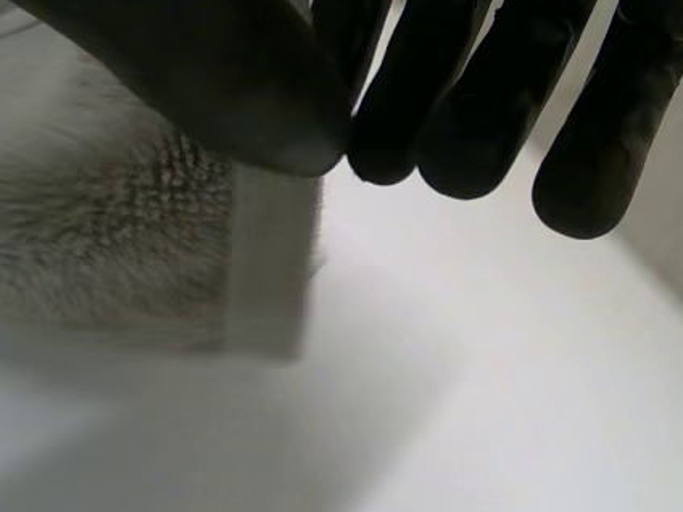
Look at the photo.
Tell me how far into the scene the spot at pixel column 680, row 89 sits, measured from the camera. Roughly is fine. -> approximately 56 centimetres
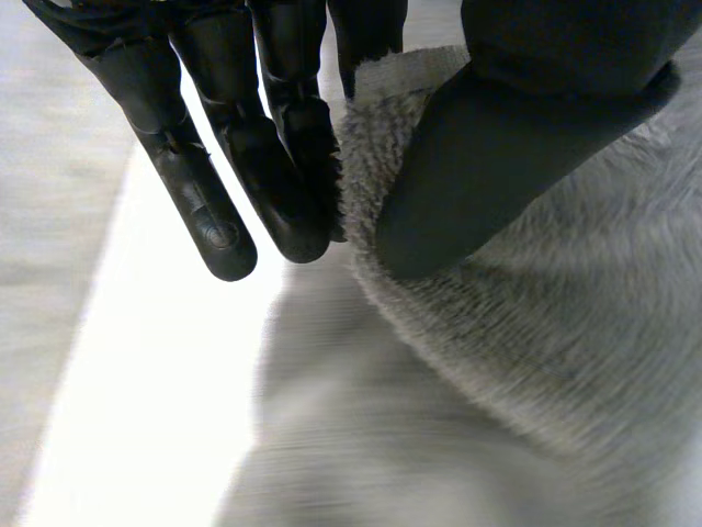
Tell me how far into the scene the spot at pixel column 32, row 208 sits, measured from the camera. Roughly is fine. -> approximately 59 centimetres
